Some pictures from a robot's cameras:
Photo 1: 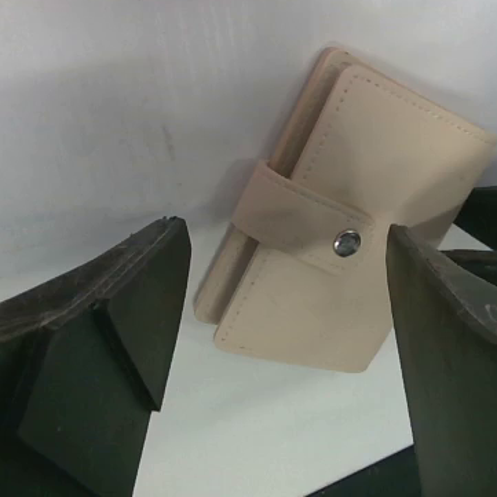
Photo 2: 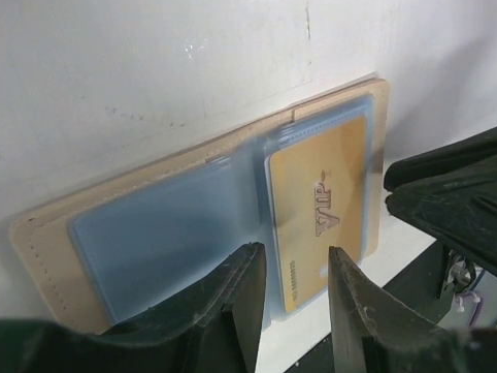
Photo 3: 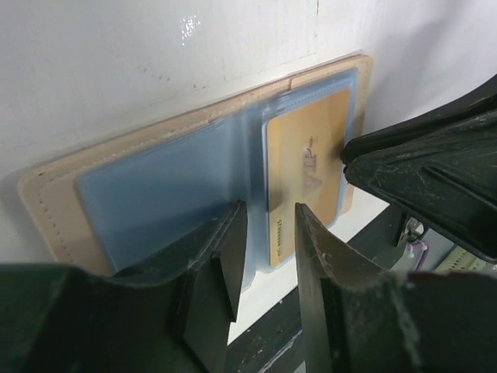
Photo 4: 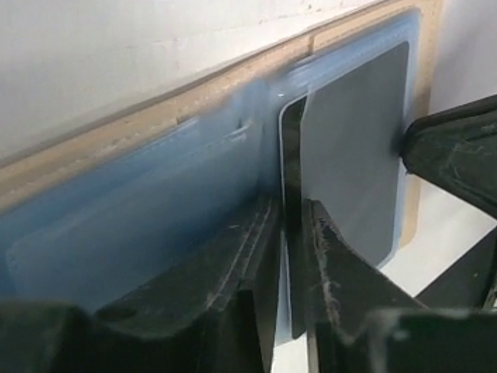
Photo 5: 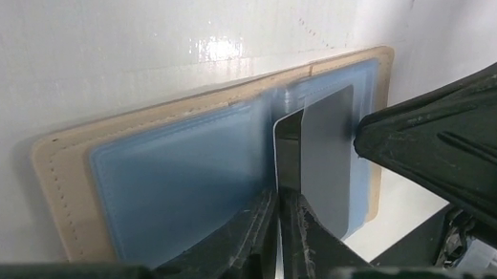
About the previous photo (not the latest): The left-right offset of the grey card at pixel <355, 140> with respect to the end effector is 0.8 inches to the right.
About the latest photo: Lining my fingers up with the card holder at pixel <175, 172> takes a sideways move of 1.4 inches to the left.
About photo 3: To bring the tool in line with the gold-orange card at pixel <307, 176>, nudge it right.
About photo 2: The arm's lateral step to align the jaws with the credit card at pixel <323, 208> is 0.4 inches to the right.
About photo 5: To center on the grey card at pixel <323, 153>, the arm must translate right.
